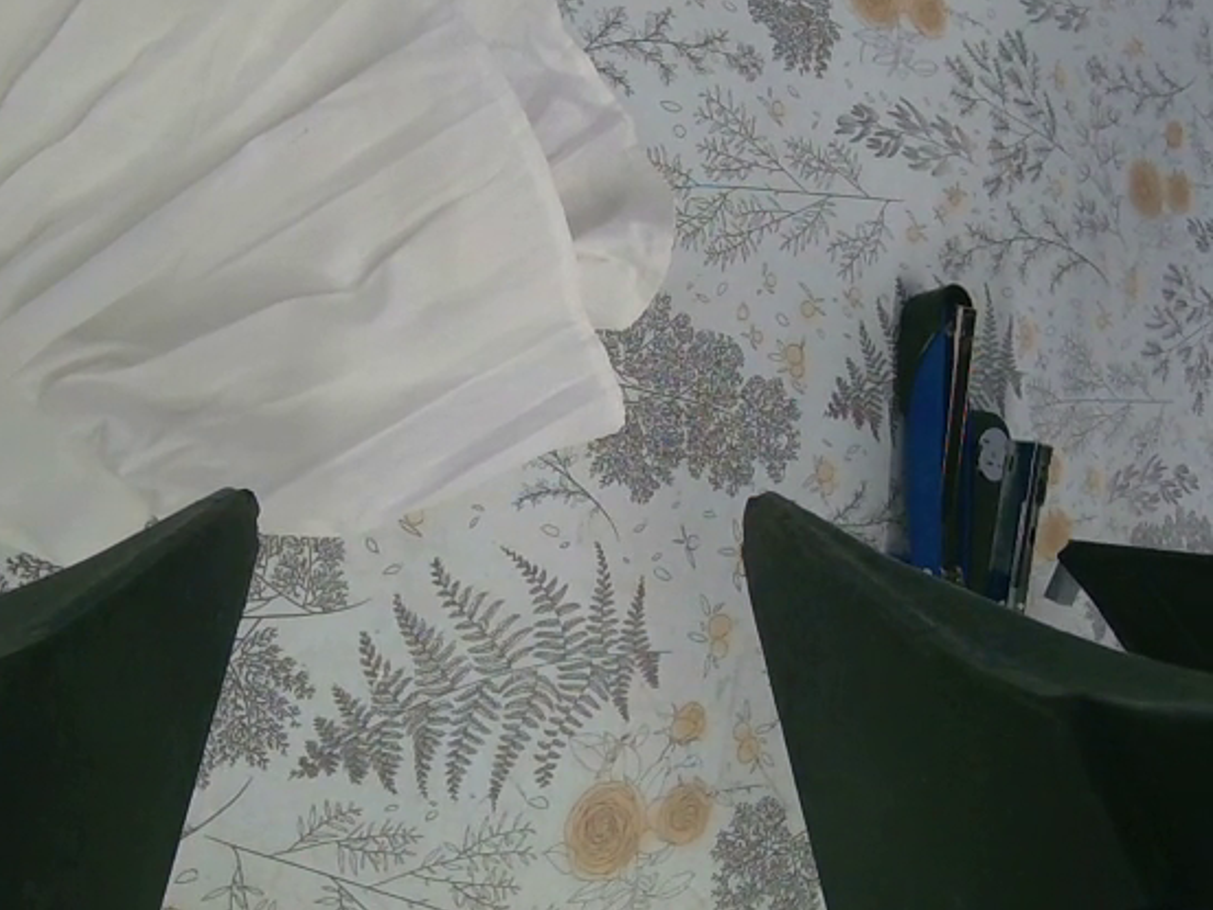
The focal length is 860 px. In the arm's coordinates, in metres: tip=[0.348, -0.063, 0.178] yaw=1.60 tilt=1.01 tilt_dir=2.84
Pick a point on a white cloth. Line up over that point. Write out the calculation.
White cloth: pixel (191, 183)
Spot straight below the gripper: (306, 476)
Error right in the picture ≈ -0.035 m
Error up in the picture ≈ 0.089 m
Picture right, in the arm's axes = (cos(yaw), sin(yaw)) = (cos(1.60), sin(1.60)) = (-0.029, 1.000)
Picture up, in the arm's axes = (-sin(yaw), cos(yaw)) = (-1.000, -0.029)
Move = error right · picture right + error up · picture up = -0.035 · (-0.029, 1.000) + 0.089 · (-1.000, -0.029) = (-0.088, -0.038) m
Goal = tip + move = (0.348, -0.063) + (-0.088, -0.038) = (0.260, -0.101) m
Distance to move = √((-0.088)² + (-0.038)²) = 0.096 m
Already lined up (within 0.02 m)? 0.096 ≥ 0.02, so no
